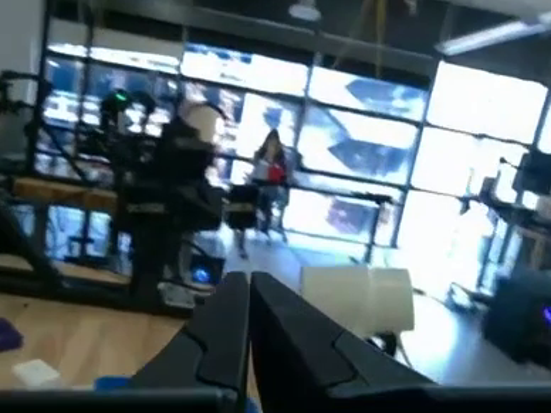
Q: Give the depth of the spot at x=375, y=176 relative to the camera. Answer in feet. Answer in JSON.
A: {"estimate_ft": 15.1}
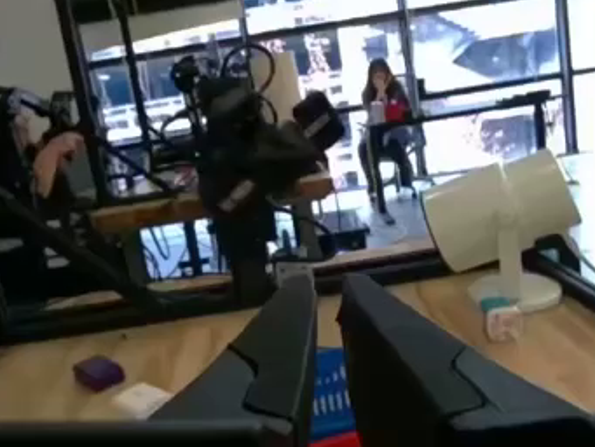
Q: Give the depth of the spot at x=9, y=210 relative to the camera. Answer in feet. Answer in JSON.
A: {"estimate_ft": 2.4}
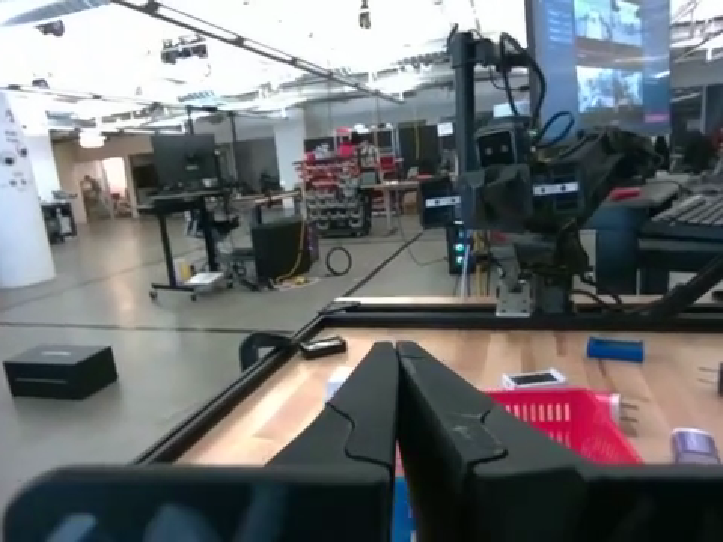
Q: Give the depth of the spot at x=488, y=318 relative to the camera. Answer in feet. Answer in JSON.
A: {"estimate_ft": 2.4}
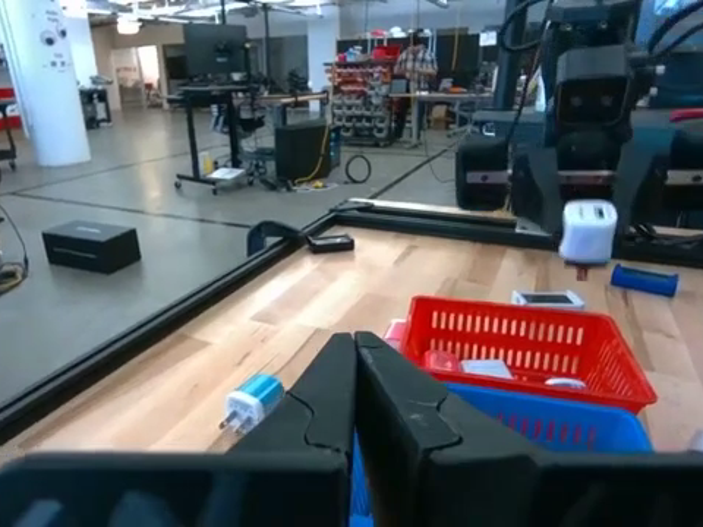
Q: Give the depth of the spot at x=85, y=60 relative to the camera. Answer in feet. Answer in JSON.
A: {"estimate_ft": 16.7}
